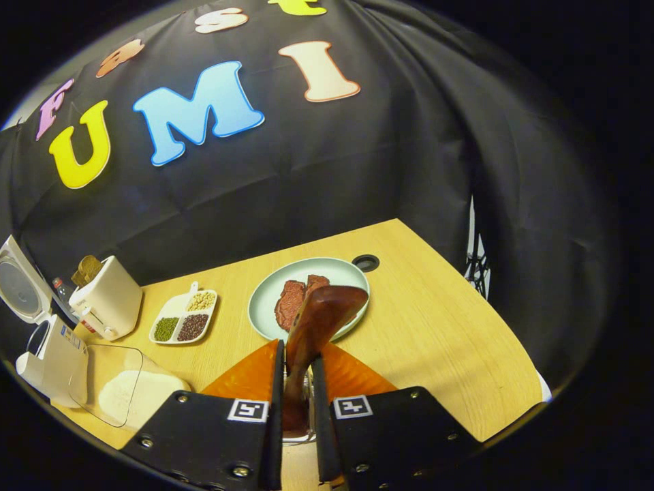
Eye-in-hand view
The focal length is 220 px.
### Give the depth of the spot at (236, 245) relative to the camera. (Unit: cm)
60.1

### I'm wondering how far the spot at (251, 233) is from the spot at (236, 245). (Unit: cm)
6.4

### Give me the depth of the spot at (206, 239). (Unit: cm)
56.7

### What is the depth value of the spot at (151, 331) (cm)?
31.5

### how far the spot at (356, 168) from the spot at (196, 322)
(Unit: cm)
57.1

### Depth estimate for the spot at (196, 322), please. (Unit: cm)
34.2

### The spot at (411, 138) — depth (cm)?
52.3

